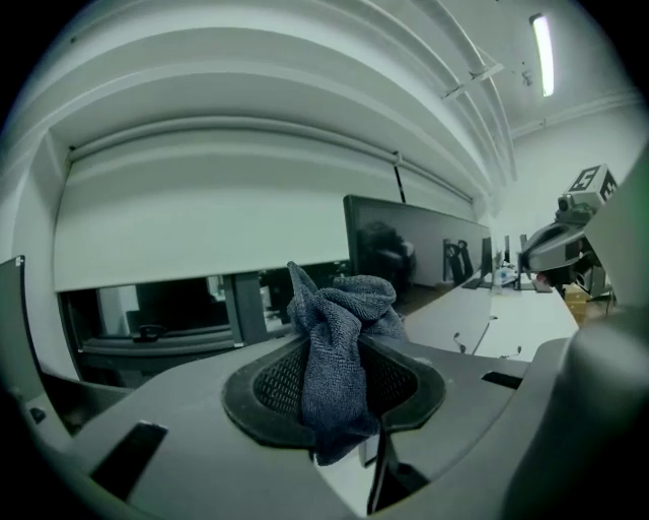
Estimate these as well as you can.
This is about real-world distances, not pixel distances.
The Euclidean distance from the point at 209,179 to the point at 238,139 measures 20 centimeters.
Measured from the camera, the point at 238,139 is 45 centimeters away.
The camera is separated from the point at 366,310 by 10 centimeters.
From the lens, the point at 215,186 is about 41 centimeters away.
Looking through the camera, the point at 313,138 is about 59 centimeters away.
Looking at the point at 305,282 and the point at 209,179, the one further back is the point at 209,179.
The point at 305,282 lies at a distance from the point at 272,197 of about 48 centimeters.
